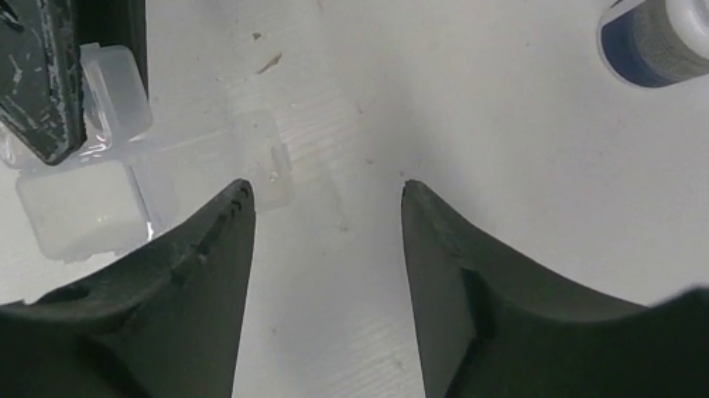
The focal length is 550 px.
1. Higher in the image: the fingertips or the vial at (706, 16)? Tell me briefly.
The vial at (706, 16) is higher in the image.
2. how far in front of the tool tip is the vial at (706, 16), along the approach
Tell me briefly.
Something like 84 mm.
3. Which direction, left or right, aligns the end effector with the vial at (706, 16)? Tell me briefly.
Going by the photo, right.
